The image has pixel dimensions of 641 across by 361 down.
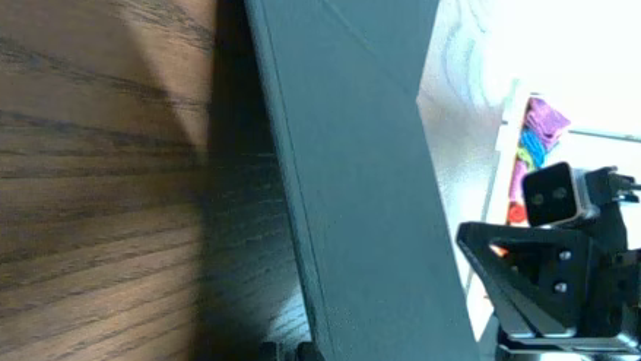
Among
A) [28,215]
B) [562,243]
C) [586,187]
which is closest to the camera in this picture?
[28,215]

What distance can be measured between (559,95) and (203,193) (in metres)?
1.220

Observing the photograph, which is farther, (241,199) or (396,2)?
(396,2)

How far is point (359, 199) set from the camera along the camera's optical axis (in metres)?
0.153

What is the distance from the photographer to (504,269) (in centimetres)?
28.7

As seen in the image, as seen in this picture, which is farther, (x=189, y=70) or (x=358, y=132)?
(x=358, y=132)

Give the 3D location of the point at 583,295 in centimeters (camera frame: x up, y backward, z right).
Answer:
(-6.8, -28.5, 15.3)

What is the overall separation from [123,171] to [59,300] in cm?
2.9

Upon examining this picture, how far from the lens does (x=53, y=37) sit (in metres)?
0.080

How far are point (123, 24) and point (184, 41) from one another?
0.019 meters

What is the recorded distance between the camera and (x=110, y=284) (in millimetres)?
103

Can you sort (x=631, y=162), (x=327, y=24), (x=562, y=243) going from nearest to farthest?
1. (x=327, y=24)
2. (x=562, y=243)
3. (x=631, y=162)

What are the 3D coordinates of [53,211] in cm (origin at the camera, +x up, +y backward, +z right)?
(-0.6, -8.6, -5.1)

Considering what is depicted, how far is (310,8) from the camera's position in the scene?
145 millimetres

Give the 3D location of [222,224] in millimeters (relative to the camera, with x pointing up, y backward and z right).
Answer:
(-13, -139, -29)

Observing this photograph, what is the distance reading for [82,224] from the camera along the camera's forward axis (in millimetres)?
93

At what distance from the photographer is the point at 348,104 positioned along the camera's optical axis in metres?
0.163

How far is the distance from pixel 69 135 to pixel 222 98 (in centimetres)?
4.8

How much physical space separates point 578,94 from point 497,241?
991 millimetres

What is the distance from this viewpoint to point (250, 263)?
0.158 meters

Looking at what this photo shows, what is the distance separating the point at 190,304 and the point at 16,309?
54 millimetres

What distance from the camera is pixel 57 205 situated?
8.7 cm

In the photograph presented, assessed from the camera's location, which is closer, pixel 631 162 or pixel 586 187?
pixel 586 187
